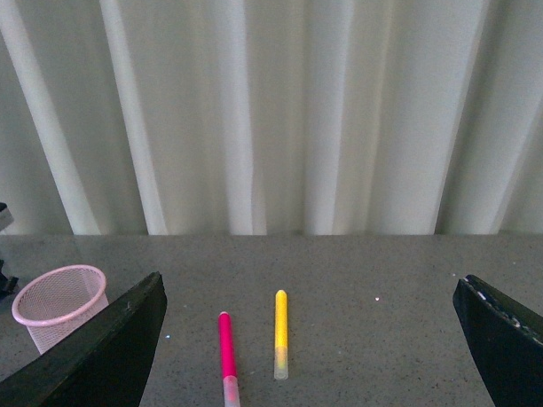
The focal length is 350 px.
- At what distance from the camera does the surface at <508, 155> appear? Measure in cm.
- 55.8 centimetres
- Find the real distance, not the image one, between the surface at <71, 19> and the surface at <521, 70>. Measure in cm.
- 65.5 centimetres
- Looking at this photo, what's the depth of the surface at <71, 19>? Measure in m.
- 0.507 metres
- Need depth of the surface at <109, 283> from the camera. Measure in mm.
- 542 millimetres
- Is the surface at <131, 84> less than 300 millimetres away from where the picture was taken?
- no
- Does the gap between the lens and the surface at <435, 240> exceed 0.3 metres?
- yes
